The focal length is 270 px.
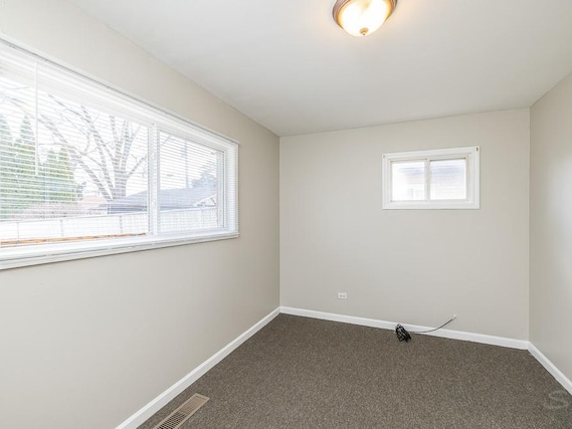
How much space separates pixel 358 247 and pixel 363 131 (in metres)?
1.47

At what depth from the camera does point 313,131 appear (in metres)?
3.60

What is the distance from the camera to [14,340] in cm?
123

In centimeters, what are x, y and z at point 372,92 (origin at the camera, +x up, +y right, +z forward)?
(110, 78, 247)

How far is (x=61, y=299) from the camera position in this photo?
1.41 meters

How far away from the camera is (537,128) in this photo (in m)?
2.64

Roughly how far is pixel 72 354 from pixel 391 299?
121 inches

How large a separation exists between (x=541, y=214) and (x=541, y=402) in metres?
1.58

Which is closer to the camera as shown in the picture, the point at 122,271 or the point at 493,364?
the point at 122,271

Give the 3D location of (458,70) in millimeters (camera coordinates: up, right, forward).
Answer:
(1091, 1312, 2085)

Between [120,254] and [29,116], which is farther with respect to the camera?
[120,254]

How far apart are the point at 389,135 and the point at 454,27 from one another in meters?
1.73

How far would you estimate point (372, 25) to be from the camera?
1.45 metres

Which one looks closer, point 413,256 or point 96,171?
point 96,171

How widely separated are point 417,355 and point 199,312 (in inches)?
83.9

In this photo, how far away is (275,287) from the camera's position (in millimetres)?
3763

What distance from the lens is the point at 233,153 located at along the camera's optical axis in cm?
287

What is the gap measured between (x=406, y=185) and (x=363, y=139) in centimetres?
78

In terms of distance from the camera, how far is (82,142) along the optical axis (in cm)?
153

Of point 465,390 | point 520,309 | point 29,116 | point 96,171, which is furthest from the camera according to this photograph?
point 520,309

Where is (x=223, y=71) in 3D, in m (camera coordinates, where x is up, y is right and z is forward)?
(1.11, -0.49, 2.13)

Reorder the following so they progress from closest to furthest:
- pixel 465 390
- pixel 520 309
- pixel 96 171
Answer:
pixel 96 171 < pixel 465 390 < pixel 520 309

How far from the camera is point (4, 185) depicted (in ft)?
4.00
